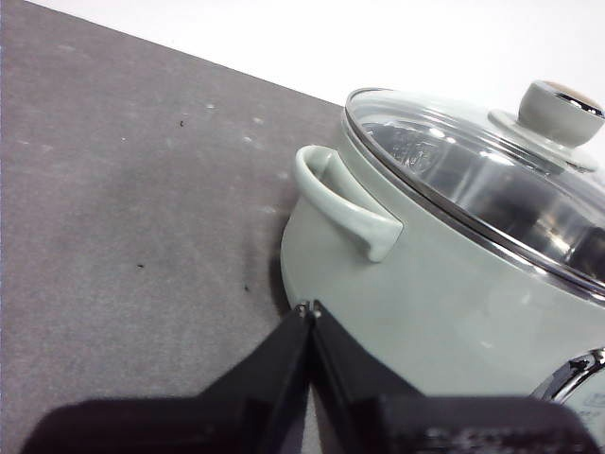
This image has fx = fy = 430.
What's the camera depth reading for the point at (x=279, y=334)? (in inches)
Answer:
Around 4.1 in.
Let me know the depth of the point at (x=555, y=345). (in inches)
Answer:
Roughly 7.5 in from the viewpoint.
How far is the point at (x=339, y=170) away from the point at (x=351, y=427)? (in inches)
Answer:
Around 6.8 in.
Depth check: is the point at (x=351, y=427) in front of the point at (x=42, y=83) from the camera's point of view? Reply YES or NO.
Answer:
YES
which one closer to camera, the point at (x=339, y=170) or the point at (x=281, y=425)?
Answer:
The point at (x=281, y=425) is nearer the lens.
